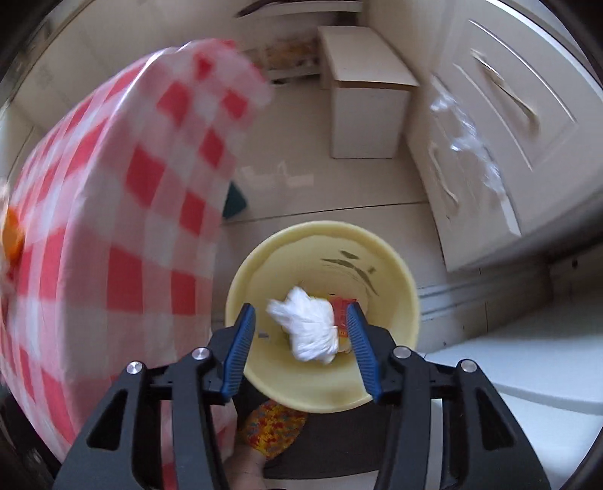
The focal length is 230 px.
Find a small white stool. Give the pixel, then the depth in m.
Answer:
(368, 94), 0.370 m

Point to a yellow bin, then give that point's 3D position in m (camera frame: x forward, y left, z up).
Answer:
(400,302), at (0.267, -0.123, -0.062)

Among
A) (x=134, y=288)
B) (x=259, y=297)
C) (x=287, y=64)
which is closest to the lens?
(x=134, y=288)

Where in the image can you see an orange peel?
(11, 234)

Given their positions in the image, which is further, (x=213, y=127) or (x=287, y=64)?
(x=287, y=64)

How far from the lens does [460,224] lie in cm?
33.6

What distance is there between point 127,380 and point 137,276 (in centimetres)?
17.1

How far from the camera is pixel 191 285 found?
284 mm

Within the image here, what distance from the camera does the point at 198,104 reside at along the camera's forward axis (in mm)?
263

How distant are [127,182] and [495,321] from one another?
75.5cm

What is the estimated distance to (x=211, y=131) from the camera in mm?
305

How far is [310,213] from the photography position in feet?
1.793

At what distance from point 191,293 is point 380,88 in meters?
0.487

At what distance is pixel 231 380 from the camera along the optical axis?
6.5cm

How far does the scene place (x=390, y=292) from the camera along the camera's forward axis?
0.297 m

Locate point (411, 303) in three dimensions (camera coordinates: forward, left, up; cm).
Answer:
(23.5, -12.3, -5.7)

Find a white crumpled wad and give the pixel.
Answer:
(311, 326)

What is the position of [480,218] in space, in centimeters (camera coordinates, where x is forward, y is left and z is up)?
(27.7, -27.6, 5.2)

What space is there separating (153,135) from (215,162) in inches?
5.56

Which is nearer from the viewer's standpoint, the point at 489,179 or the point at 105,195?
the point at 105,195

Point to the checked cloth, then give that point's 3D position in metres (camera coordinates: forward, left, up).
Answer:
(113, 234), at (0.148, 0.159, 0.015)

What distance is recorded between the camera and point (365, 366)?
3.18 inches
